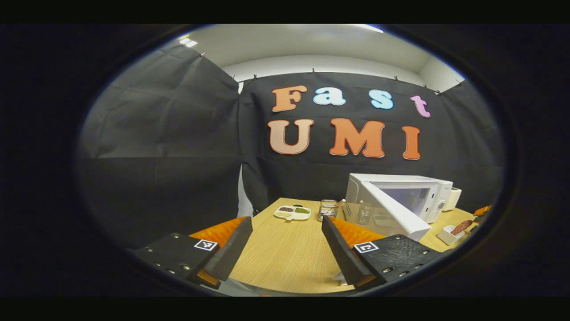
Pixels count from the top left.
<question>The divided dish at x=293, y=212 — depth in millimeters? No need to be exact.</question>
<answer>661 millimetres</answer>
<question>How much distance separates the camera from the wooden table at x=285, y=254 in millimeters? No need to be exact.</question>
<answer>340 millimetres</answer>
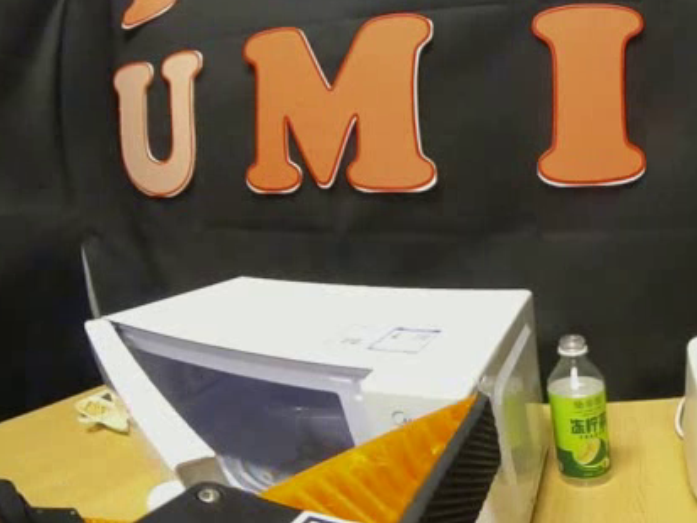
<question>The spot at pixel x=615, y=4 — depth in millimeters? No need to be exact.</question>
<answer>653 millimetres</answer>
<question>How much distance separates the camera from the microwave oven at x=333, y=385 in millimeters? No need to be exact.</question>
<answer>446 millimetres</answer>
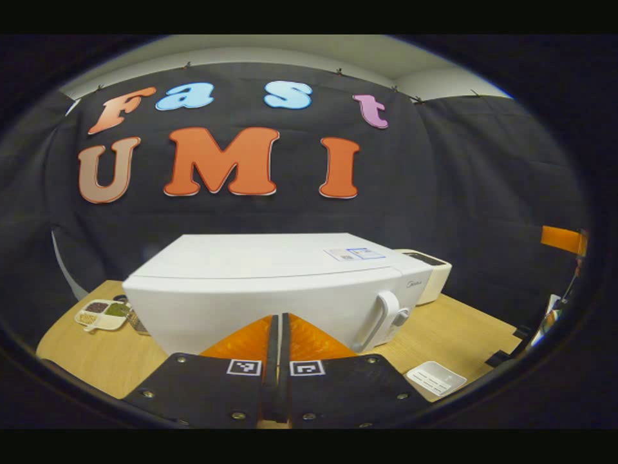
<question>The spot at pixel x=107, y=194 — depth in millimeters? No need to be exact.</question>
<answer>460 millimetres</answer>
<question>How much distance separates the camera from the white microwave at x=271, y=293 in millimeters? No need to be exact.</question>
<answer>209 millimetres</answer>
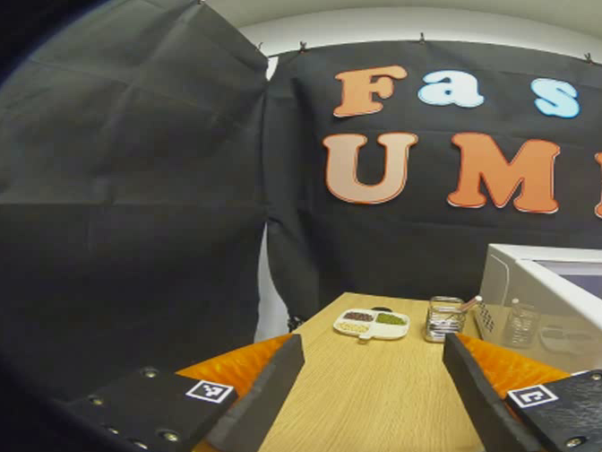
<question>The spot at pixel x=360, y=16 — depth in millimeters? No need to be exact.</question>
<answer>1114 millimetres</answer>
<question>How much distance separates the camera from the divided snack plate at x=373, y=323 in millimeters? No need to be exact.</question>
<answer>628 millimetres</answer>
